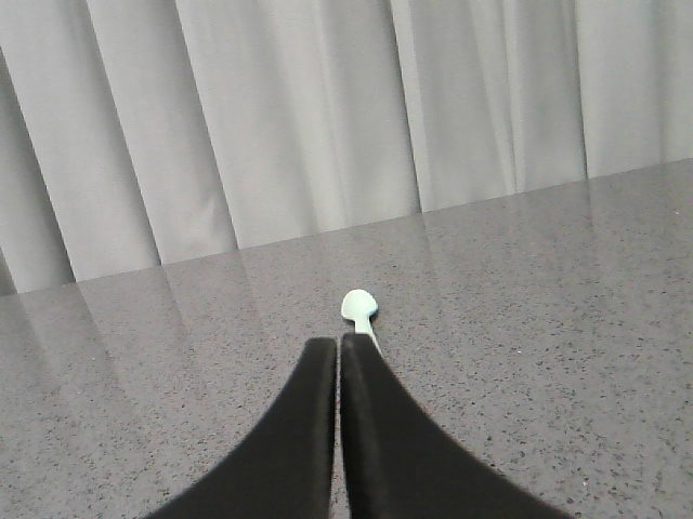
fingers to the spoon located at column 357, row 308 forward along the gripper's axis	12.5 inches
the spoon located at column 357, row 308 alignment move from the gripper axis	Right by 1.1 inches; down by 6.4 inches
